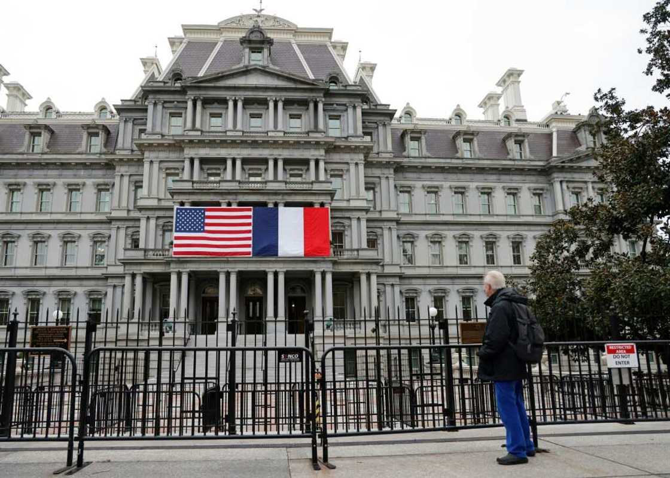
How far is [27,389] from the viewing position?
417 inches

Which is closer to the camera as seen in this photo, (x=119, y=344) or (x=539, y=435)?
(x=539, y=435)

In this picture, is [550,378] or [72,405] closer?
[72,405]

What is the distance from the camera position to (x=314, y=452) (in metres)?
5.59

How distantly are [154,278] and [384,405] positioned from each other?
26.6 m

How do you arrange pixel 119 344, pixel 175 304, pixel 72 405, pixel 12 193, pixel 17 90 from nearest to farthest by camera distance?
pixel 72 405, pixel 119 344, pixel 175 304, pixel 12 193, pixel 17 90

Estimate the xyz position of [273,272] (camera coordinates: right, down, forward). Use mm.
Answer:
(-3889, 2144, 32344)

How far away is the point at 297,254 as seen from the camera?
31.9m

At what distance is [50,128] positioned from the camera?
41.0 meters

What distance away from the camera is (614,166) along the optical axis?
15852 millimetres

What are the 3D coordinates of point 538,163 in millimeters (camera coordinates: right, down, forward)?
(17049, -6303, 42812)

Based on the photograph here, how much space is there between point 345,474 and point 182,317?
90.2ft

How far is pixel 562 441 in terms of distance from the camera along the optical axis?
675cm

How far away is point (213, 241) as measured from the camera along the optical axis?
31703 millimetres

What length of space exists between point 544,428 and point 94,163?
129ft

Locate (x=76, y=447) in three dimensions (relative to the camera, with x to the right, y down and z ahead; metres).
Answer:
(-3.49, 2.81, 6.90)

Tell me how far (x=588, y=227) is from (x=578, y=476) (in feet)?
44.1

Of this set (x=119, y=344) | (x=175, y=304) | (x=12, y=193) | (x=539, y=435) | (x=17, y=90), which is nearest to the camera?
(x=539, y=435)

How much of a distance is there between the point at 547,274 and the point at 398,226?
22405 millimetres

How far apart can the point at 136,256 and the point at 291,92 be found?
52.6 ft

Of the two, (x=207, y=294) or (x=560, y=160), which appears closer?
(x=207, y=294)

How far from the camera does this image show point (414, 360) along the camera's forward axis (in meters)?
24.6

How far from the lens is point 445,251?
4041 centimetres
